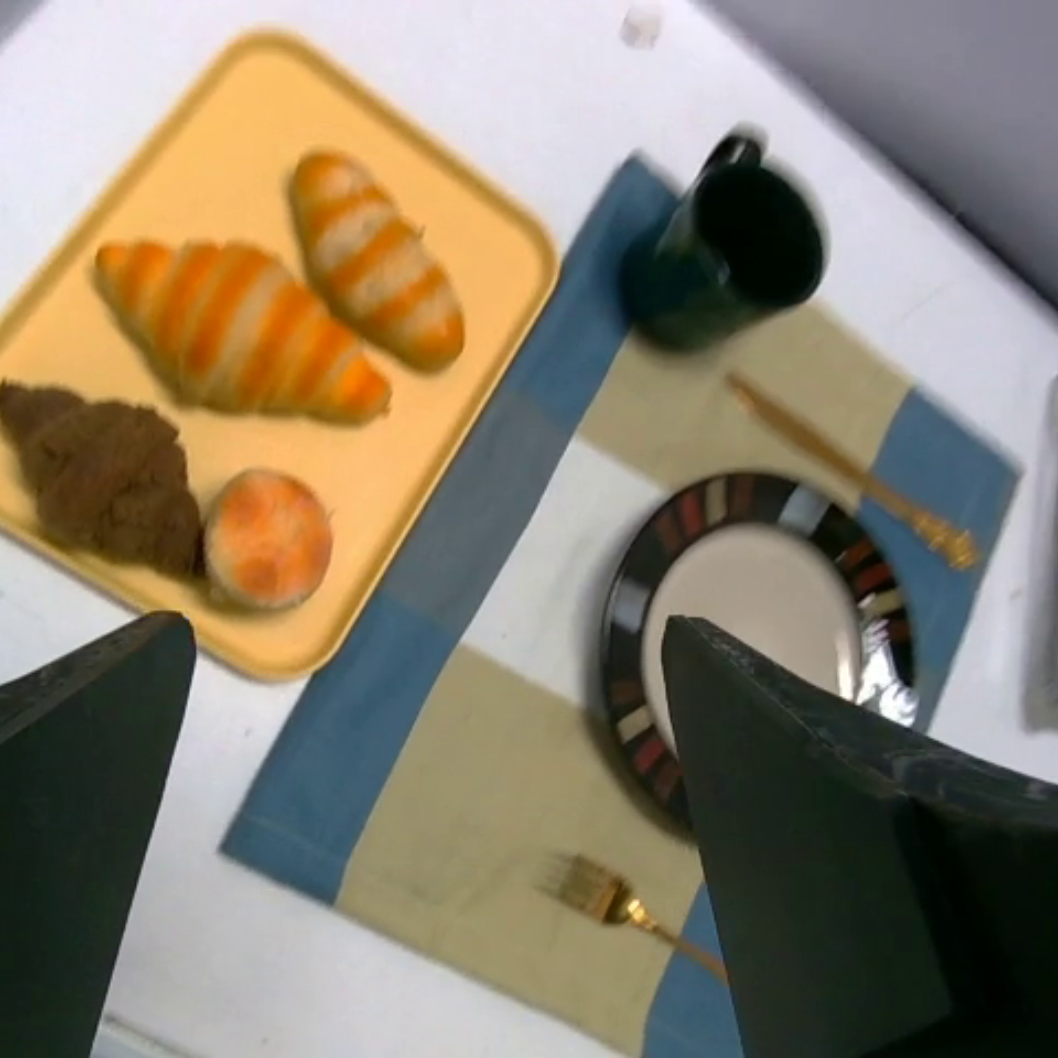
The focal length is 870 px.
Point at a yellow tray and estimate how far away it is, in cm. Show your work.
Location: (274, 100)
Edge pixels: (69, 236), (446, 463)
Span in pixels = sqrt((446 - 69)**2 + (463 - 236)**2) = 440 px
Physical span ~ 22.4 cm
Depth = focal length * physical span / span in pixels = 870 * 22.4 / 440 = 44.3 cm
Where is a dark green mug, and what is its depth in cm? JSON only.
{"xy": [679, 263], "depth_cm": 47.7}
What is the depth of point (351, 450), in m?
0.47
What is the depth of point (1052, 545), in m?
0.63
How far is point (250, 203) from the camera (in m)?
0.47
